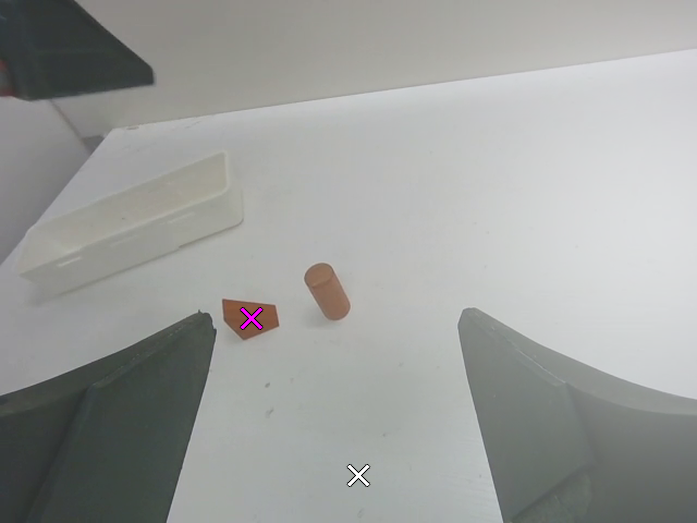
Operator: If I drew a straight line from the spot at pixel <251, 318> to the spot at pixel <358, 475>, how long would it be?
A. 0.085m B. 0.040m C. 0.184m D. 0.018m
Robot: C
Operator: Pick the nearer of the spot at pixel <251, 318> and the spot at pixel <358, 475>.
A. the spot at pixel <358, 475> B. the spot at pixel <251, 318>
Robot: A
